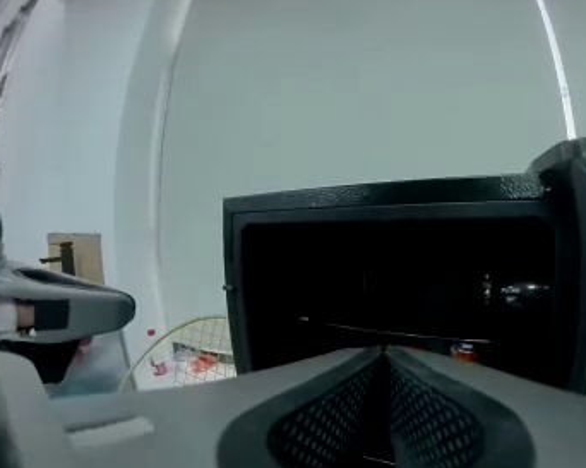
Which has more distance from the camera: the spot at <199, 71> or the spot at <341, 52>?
spot at <199, 71>

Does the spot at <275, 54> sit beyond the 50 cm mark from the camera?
Yes.

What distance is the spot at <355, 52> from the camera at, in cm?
85.6

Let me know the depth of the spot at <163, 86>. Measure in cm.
118.0

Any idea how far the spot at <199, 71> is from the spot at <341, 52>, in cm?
67.2

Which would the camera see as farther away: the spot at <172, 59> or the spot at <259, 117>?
spot at <172, 59>

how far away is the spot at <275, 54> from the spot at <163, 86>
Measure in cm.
58.4

